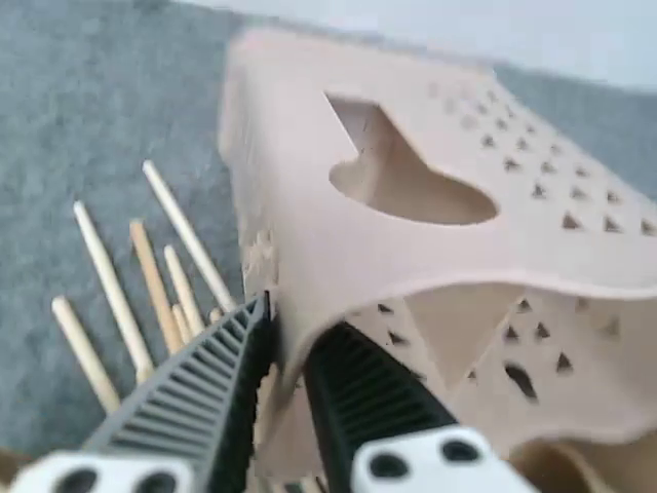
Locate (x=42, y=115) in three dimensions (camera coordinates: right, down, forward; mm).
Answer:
(-136, -62, 230)

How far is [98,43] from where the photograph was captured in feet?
0.861

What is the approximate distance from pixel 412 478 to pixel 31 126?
0.236 meters

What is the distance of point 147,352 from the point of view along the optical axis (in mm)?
190

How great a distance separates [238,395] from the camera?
0.093 m

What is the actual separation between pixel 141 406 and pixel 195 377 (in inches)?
0.46

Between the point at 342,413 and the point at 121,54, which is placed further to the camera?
the point at 121,54

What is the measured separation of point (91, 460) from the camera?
72 millimetres

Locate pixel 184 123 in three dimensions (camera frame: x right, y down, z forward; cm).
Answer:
(-7.3, -6.4, 25.3)

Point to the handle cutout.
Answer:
(411, 185)

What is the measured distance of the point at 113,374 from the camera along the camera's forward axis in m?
0.180

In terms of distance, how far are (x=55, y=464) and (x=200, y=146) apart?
0.198 metres

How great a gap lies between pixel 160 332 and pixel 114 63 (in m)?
0.159

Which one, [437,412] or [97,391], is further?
[97,391]

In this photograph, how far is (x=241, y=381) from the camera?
0.097 meters

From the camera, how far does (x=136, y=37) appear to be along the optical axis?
0.898 ft

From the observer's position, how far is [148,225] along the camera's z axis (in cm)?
21.5

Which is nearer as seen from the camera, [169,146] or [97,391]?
[97,391]
